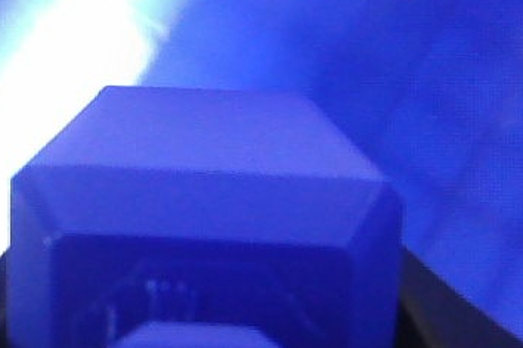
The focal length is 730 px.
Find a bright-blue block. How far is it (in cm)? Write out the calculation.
Pixel: (180, 205)
Edge pixels: (9, 279), (396, 281)
Span in pixels = sqrt((396 - 9)**2 + (281 - 279)**2) = 387 px
Physical span ~ 4.6 cm
Distance = focal length * physical span / span in pixels = 730 * 4.6 / 387 = 8.7 cm
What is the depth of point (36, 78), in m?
0.29
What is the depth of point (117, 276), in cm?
7.7
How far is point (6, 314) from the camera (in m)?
0.09
